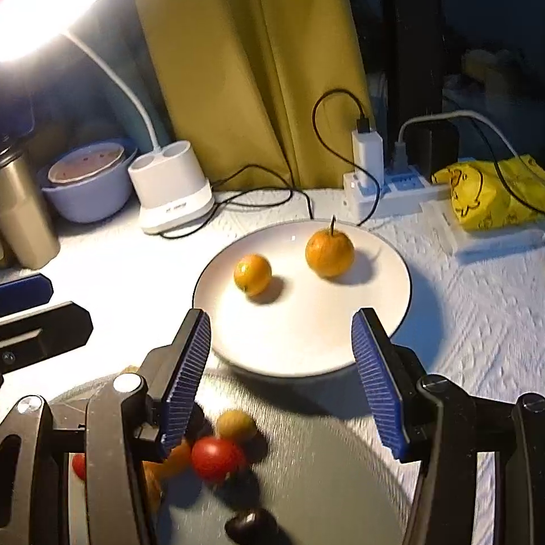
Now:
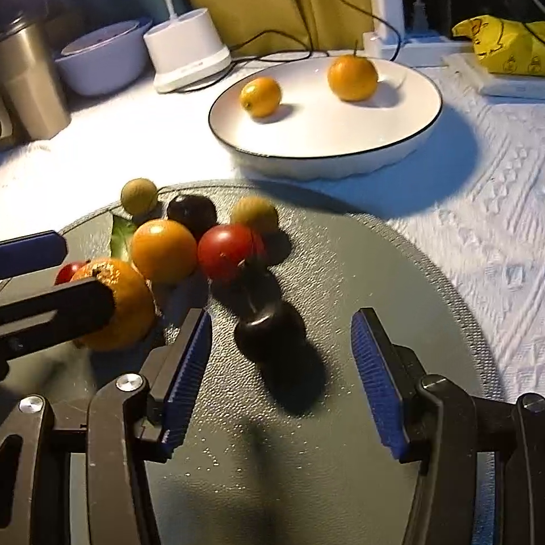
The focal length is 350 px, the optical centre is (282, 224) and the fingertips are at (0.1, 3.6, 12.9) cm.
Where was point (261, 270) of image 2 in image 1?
[243, 477]
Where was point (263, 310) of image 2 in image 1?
[245, 516]
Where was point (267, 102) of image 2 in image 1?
[258, 284]
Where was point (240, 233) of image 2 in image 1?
[226, 450]
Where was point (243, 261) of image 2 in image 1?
[228, 474]
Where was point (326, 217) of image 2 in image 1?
[300, 420]
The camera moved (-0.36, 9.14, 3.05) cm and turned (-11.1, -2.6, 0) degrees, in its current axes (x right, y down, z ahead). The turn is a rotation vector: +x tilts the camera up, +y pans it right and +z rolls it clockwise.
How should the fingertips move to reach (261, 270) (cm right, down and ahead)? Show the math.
In image 1: (243, 477)
Lens distortion: too large to triangulate
Estimated depth ≈ 16.4 cm
Right of the camera = (x - centre x) * depth / focal length = (261 - 282) * 16.4 / 350 = -1.0 cm
Down from the camera = (y - centre y) * depth / focal length = (270 - 224) * 16.4 / 350 = 2.2 cm
From the fingertips = (right, down, depth) - fingertips = (-1.0, 2.2, 16.4) - (0.1, 3.6, 12.9) = (-1.1, -1.4, 3.5) cm
Between the fingers? no
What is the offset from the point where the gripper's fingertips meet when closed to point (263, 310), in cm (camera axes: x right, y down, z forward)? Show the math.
In image 1: (245, 516)
Lens distortion: too large to triangulate
Estimated depth ≈ 13.4 cm
Right of the camera = (x - centre x) * depth / focal length = (263 - 282) * 13.4 / 350 = -0.7 cm
Down from the camera = (y - centre y) * depth / focal length = (310 - 224) * 13.4 / 350 = 3.3 cm
From the fingertips = (right, down, depth) - fingertips = (-0.7, 3.3, 13.4) - (0.1, 3.6, 12.9) = (-0.8, -0.3, 0.5) cm
Between the fingers? maybe
